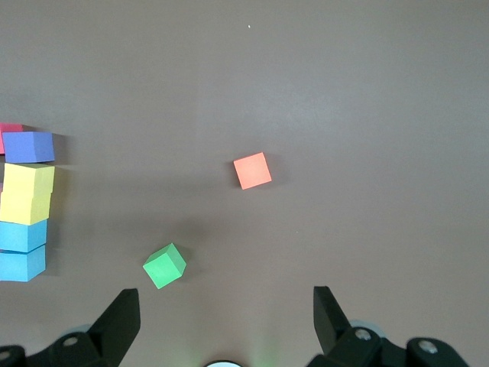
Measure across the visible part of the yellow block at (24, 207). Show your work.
True size ~ 6.2 cm
Opposite edges: (24, 224), (25, 195)
Size in the image = sqrt((25 - 24)**2 + (224 - 195)**2) = 29 px
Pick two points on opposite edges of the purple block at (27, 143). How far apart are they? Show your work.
True size ~ 6.0 cm
Opposite edges: (27, 131), (29, 162)
Size in the image = sqrt((29 - 27)**2 + (162 - 131)**2) = 31 px
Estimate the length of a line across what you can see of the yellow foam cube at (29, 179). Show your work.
True size ~ 6.5 cm
Opposite edges: (29, 164), (29, 196)
Size in the image = 196 - 164 = 32 px
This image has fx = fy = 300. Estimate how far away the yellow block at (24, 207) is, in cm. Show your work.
Depth = focal length * true size / size in the image = 300 * 6.2 / 29 = 64.1 cm
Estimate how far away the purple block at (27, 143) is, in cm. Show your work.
Depth = focal length * true size / size in the image = 300 * 6.0 / 31 = 58.1 cm
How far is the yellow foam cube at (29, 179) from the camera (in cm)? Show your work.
Depth = focal length * true size / size in the image = 300 * 6.5 / 32 = 60.9 cm
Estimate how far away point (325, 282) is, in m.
0.70
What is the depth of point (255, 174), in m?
0.60
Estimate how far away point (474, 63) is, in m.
0.62
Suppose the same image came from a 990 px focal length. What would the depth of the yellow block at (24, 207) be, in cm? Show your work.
Depth = focal length * true size / size in the image = 990 * 6.2 / 29 = 211.7 cm
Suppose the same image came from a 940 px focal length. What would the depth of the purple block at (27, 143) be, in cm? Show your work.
Depth = focal length * true size / size in the image = 940 * 6.0 / 31 = 181.9 cm
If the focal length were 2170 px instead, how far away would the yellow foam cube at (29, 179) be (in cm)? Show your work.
Depth = focal length * true size / size in the image = 2170 * 6.5 / 32 = 440.8 cm
